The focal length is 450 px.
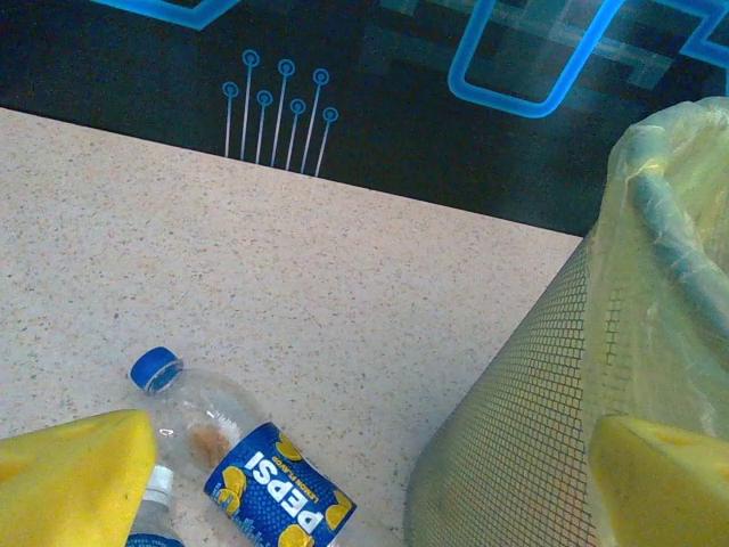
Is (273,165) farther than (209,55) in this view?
Yes

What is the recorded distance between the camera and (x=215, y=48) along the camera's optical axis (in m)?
0.444

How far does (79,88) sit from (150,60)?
92 millimetres

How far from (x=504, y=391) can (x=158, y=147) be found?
47.2cm

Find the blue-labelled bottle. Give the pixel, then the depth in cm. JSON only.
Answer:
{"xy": [264, 484], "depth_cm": 25.5}

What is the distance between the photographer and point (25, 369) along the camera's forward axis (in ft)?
1.034

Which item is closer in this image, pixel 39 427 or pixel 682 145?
pixel 682 145

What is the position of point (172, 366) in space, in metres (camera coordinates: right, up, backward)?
(-0.133, -0.065, -0.305)

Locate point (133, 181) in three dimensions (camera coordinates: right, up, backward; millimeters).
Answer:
(-244, 96, -465)

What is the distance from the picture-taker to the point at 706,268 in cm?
10.7

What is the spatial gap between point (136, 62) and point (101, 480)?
19.41 inches

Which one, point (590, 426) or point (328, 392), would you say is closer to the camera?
point (590, 426)

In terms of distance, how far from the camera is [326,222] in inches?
19.80

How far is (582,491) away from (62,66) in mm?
574

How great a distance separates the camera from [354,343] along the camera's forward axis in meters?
0.406

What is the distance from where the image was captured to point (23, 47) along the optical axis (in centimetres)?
44.4

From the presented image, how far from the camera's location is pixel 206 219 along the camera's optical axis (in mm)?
458

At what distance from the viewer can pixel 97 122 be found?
500mm
